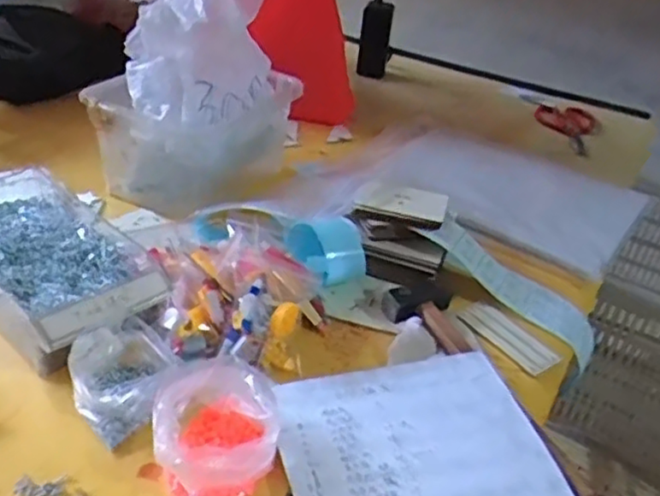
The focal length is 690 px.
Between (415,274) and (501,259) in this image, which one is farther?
(501,259)

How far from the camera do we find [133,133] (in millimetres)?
800

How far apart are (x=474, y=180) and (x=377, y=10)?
1.647 ft

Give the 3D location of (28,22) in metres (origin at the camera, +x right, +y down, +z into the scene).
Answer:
(-0.456, -0.341, 1.038)

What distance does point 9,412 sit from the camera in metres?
0.535

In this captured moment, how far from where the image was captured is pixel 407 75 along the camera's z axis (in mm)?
1430

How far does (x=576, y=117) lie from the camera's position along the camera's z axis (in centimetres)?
124.7

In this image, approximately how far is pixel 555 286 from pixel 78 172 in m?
0.637

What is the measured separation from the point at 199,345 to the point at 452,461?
0.774ft

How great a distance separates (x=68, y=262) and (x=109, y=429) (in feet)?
0.629

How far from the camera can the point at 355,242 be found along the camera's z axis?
70.6 centimetres

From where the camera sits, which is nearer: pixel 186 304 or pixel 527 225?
pixel 186 304

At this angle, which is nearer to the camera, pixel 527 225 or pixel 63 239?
pixel 63 239

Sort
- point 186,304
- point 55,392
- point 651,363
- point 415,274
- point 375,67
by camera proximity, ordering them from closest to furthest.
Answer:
point 55,392 → point 186,304 → point 415,274 → point 651,363 → point 375,67

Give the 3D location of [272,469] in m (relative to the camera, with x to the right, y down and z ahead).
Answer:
(-0.042, 0.163, 0.505)

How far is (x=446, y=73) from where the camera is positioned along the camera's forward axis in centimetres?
138.6

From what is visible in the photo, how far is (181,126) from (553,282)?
18.19 inches

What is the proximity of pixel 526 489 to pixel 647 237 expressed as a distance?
3.249ft

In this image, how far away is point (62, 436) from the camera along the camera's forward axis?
521 millimetres

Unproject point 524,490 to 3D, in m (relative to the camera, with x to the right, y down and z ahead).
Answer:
(0.143, 0.179, 0.505)

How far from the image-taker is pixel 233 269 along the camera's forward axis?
602 millimetres

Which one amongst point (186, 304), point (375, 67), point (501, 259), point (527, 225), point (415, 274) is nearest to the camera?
point (186, 304)

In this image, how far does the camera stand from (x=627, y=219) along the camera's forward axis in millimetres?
880
